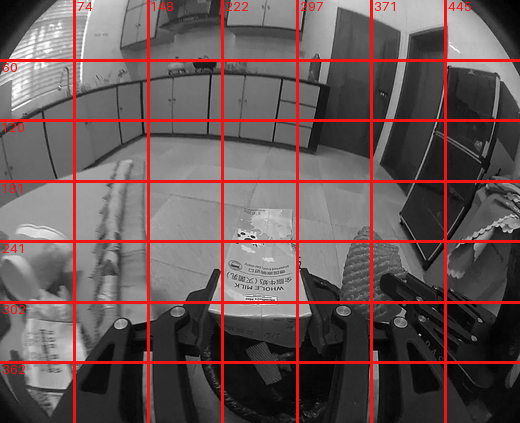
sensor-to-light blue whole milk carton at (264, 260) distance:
12.4 cm.
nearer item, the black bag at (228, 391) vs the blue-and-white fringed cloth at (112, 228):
The blue-and-white fringed cloth.
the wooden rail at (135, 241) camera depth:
20.6 cm.
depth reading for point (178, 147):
177.5 cm.
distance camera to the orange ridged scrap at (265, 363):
45.9 cm.
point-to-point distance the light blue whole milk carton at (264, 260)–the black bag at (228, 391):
29.0 cm.
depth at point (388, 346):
5.7 cm.
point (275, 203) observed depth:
118.1 cm.
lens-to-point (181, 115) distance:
185.9 cm.
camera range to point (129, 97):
153.3 cm.
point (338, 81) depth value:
180.7 cm.
